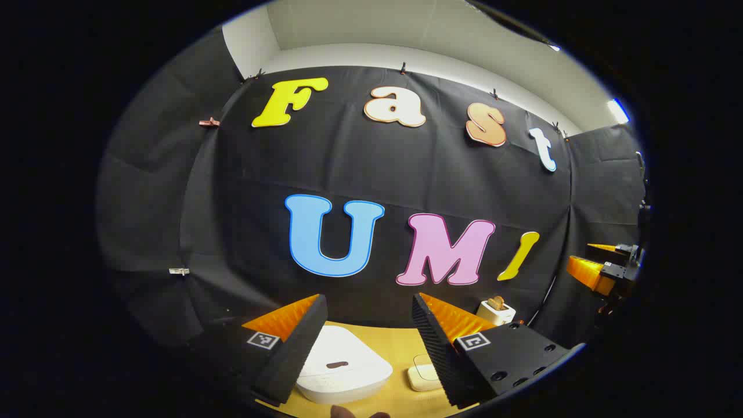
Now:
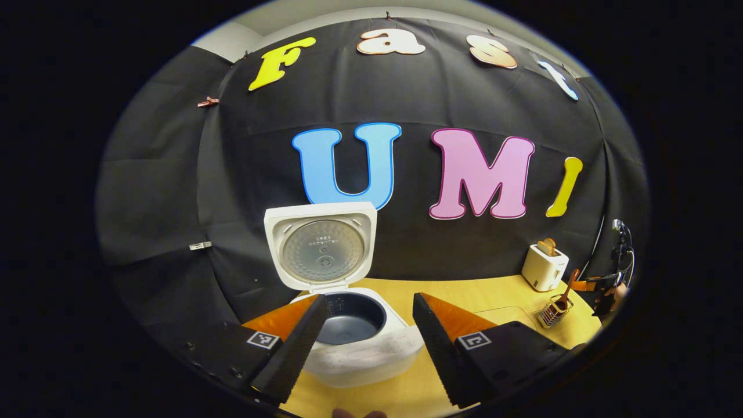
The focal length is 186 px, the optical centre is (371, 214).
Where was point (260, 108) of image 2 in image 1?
[260, 154]
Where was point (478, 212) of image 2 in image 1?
[437, 281]
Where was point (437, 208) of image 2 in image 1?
[403, 276]
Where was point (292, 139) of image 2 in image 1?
[286, 198]
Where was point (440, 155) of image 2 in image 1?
[413, 235]
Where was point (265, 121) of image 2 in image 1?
[262, 168]
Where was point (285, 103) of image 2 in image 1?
[285, 156]
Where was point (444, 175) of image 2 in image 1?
[413, 252]
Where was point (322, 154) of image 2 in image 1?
[311, 221]
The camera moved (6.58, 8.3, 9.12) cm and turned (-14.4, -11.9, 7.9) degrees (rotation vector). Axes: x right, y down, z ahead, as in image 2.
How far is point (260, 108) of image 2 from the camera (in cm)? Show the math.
Match in image 1: (260, 154)
Lens distortion: too large to triangulate
Depth by eye ≈ 48.7 cm
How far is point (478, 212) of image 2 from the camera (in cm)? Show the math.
Match in image 1: (437, 281)
Lens distortion: too large to triangulate
Depth by eye ≈ 48.8 cm
